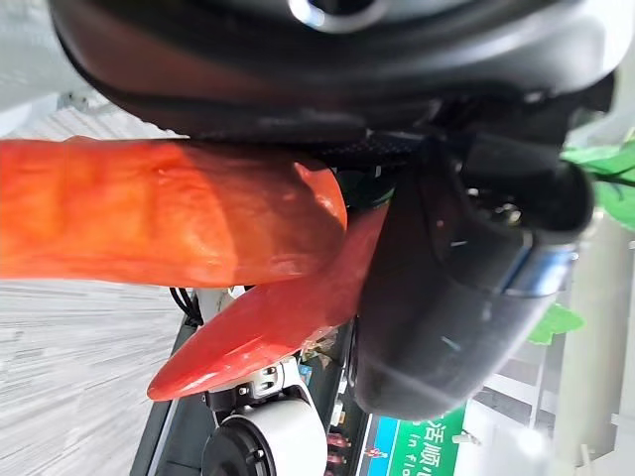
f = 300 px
**the depth at the surface at column 489, row 343? Reply in plain English.**
Its depth is about 6.6cm.

**If you measured straight from the surface at column 222, row 157 to the surface at column 363, row 168 with a ruler, what would you get? Reply in plain English.**
Looks like 4.1cm.

**How far does the camera sit from the surface at column 448, row 40? Reply in plain English.**
The surface at column 448, row 40 sits about 4.2cm away.

**What is the depth value of the surface at column 308, row 252? Reply in plain English.**
About 8.9cm from the camera.

**If I'm looking through this camera, how far away is the surface at column 222, row 157? Reply in plain English.**
Close to 8.3cm.

**What's the distance from my viewpoint to the surface at column 363, row 168? Reply in plain English.**
About 9.3cm from the camera.

**Need depth of the surface at column 246, row 233 from the camera. Reply in plain English.**
Close to 8.5cm.

**Does the surface at column 477, row 324 lie beyond 8.9cm of the camera?**
No.

